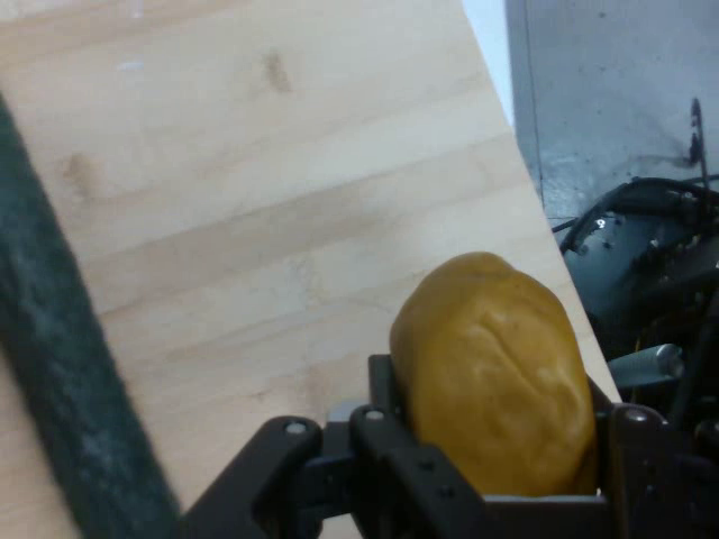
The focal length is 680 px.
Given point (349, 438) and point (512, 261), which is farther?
point (512, 261)

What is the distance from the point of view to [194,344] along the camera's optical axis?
27.8 centimetres

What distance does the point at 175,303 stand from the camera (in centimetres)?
28.0

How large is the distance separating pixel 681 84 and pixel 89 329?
974 mm

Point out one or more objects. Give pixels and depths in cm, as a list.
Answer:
- potato [493, 371]: 14.0 cm
- board [281, 225]: 28.7 cm
- cucumber [62, 371]: 24.4 cm

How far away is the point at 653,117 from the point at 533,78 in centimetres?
18.0

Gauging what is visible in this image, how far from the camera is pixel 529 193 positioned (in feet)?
0.97

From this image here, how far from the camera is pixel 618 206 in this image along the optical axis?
760 mm

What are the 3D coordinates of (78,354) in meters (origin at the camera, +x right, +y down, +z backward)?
(-0.102, 0.031, -0.247)

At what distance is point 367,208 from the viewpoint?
291mm

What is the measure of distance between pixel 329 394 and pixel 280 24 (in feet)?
0.54

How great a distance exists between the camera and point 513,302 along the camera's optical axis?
0.484 feet

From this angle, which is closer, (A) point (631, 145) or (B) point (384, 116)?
(B) point (384, 116)

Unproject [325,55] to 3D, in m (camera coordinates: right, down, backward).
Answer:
(-0.015, -0.094, -0.300)

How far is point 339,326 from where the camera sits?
0.928 ft

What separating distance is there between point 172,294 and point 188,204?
3.8cm

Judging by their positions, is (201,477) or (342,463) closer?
(342,463)

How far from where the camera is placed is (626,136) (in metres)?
0.97
